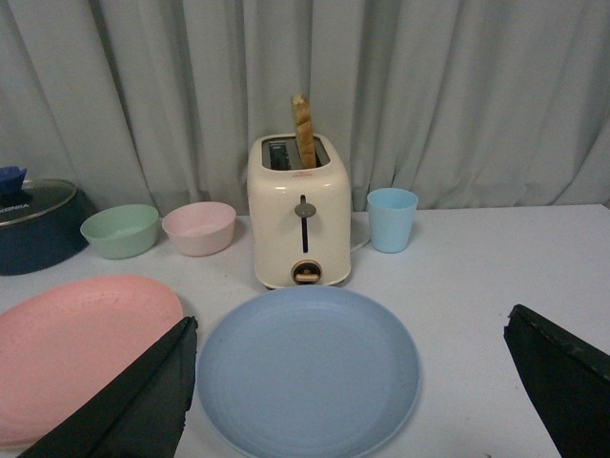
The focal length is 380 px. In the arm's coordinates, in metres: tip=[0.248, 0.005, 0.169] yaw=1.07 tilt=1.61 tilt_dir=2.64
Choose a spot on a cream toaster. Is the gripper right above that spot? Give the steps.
Cream toaster: at (299, 205)
Going straight down, the gripper lands: below the picture
Offset right in the picture ≈ -0.019 m
Offset up in the picture ≈ 0.314 m
Picture right, in the arm's axes = (cos(yaw), sin(yaw)) = (cos(1.07), sin(1.07)) = (0.480, 0.877)
Picture up, in the arm's axes = (-sin(yaw), cos(yaw)) = (-0.877, 0.480)
Move = offset right · picture right + offset up · picture up = -0.019 · (0.480, 0.877) + 0.314 · (-0.877, 0.480) = (-0.284, 0.134) m
Target = tip + move = (0.248, 0.005) + (-0.284, 0.134) = (-0.036, 0.139) m
Length of the move = √((-0.284)² + 0.134²) = 0.314 m
Lined up (within 0.02 m)? 0.314 ≥ 0.02, so no
